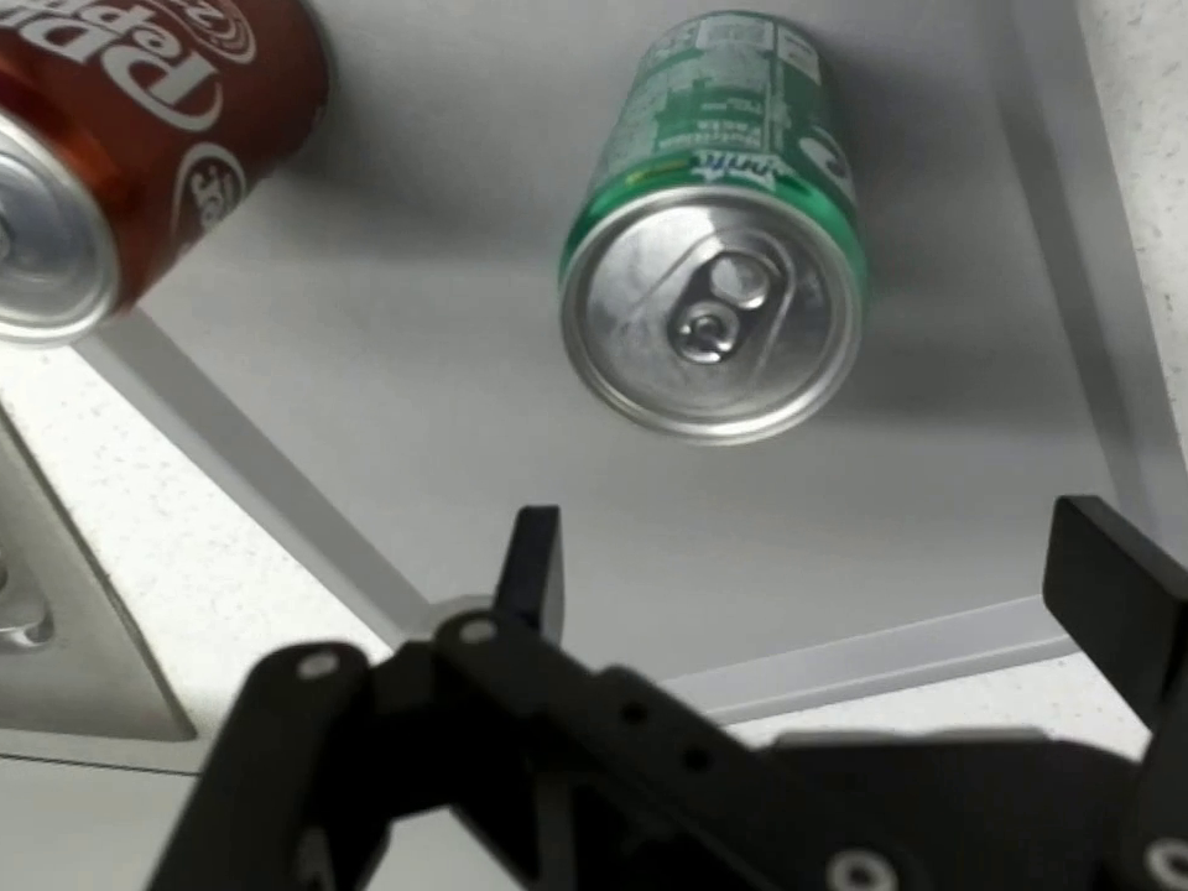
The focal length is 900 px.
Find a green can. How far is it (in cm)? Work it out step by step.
Location: (712, 258)
Edge pixels: (572, 227), (855, 227)
Size in pixels = 855 - 572 = 283 px
Physical size ≈ 4.8 cm
Depth = focal length × physical size / size in pixels = 900 × 4.8 / 283 = 15.3 cm
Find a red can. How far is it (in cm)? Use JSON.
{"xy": [68, 128], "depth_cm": 15.8}
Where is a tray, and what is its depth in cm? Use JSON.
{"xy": [806, 567], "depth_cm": 34.7}
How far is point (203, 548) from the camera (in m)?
0.383
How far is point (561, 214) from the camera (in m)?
0.264
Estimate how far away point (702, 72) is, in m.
0.183
